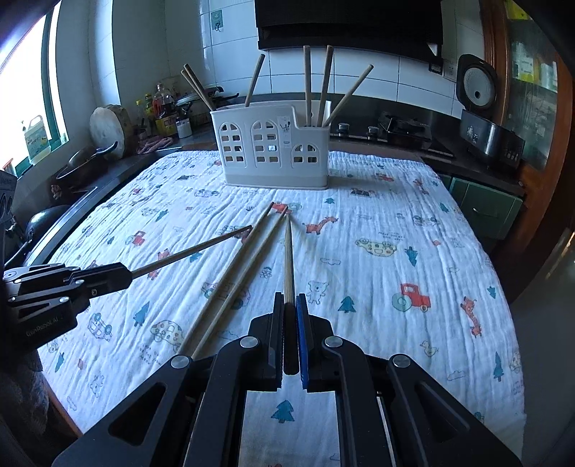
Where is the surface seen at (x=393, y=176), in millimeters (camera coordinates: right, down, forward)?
(217, -138, 398)

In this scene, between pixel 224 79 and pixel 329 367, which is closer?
pixel 329 367

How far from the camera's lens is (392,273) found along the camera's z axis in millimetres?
218

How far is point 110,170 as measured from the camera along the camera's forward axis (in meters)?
0.68

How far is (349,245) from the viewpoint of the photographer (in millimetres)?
254

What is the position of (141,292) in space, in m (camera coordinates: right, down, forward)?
(-0.171, 0.057, 0.215)

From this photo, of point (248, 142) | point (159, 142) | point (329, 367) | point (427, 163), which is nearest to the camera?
point (329, 367)

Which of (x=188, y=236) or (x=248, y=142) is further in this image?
(x=248, y=142)

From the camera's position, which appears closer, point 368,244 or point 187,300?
point 187,300

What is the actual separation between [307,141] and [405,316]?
27.0cm

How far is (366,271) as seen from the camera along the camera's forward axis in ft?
0.74

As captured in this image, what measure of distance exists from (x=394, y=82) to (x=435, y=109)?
0.26m

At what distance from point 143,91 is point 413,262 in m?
1.39

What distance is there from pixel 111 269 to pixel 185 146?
68.0 cm

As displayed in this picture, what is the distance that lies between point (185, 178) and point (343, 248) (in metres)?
0.38

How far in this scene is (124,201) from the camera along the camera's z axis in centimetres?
39.9

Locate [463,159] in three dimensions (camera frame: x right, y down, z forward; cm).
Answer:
(66.2, -32.0, 58.6)

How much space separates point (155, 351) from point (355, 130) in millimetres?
874

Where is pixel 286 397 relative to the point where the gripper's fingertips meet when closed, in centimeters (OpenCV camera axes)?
(-0.1, 7.8, 0.8)

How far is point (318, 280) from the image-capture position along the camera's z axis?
220mm

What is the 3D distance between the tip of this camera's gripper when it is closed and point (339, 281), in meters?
0.10

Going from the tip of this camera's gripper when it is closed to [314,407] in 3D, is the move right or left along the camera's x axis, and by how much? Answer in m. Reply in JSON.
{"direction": "right", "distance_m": 0.020}

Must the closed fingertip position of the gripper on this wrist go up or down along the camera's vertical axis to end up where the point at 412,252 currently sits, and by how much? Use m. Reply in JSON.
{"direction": "up", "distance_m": 0.028}

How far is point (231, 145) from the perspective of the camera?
336 millimetres

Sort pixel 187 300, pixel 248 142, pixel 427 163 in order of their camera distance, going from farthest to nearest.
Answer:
1. pixel 427 163
2. pixel 248 142
3. pixel 187 300

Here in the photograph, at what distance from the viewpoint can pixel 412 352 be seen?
5.97 inches

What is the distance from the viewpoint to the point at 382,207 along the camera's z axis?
31.7 cm
